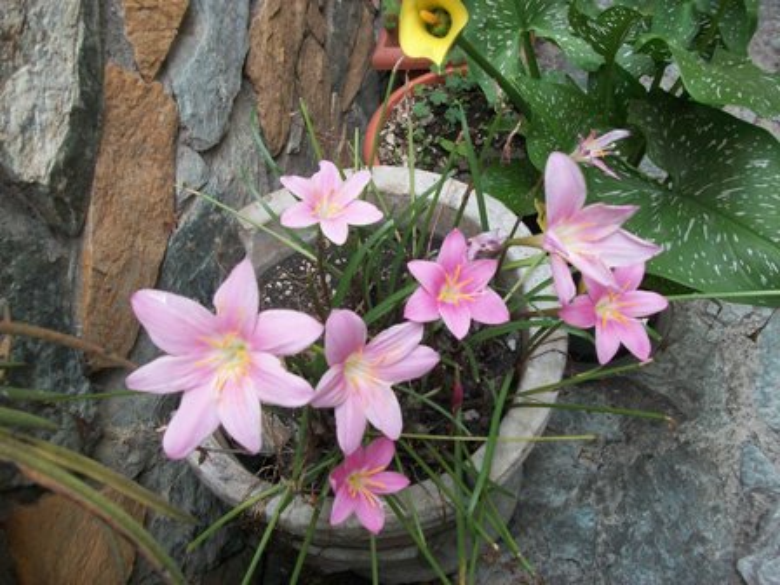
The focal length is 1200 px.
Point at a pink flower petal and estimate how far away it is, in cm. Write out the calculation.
Position in the image: (169, 375)
Opposite edges: (126, 380), (211, 371)
Size in pixels = sqrt((211 - 126)^2 + (380 - 371)^2) = 85 px
True size ≈ 3.9 cm
Depth = focal length * true size / size in pixels = 1200 * 3.9 / 85 = 55.1 cm
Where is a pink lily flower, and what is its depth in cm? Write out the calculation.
Position in the image: (221, 361)
Opposite edges: (127, 387), (310, 317)
Size in pixels = sqrt((310 - 127)^2 + (387 - 317)^2) = 196 px
True size ≈ 8.8 cm
Depth = focal length * true size / size in pixels = 1200 * 8.8 / 196 = 53.9 cm
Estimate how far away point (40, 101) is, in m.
0.660
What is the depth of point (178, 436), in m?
0.534
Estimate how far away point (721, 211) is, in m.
0.802
